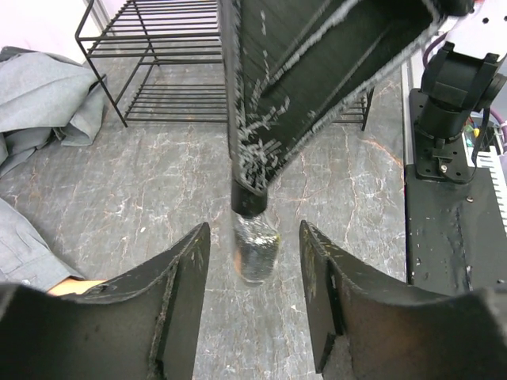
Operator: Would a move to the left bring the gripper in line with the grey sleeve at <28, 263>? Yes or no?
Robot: Yes
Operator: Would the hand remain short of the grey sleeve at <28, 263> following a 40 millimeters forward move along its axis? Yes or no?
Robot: Yes
